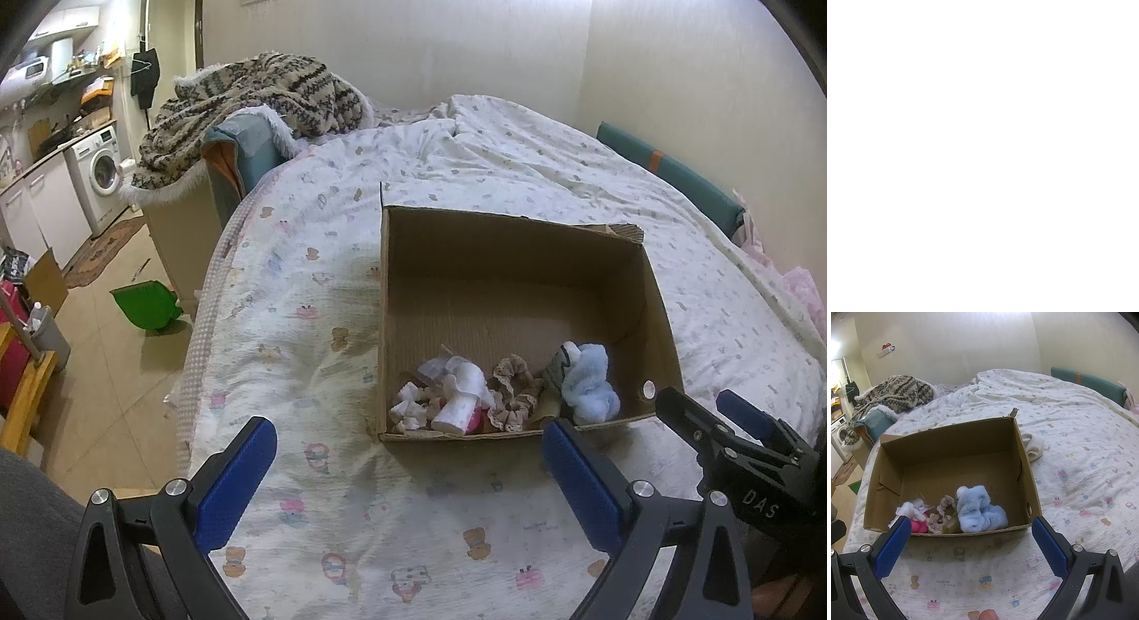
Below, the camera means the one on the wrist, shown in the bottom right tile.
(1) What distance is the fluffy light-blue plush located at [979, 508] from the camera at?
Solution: 218 millimetres.
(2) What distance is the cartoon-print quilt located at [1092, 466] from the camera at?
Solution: 307 millimetres.
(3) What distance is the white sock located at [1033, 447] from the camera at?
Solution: 333 millimetres.
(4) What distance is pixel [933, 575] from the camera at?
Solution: 182 millimetres.
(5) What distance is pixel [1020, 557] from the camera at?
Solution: 190 millimetres.
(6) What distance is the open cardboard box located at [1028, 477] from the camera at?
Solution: 206 millimetres.
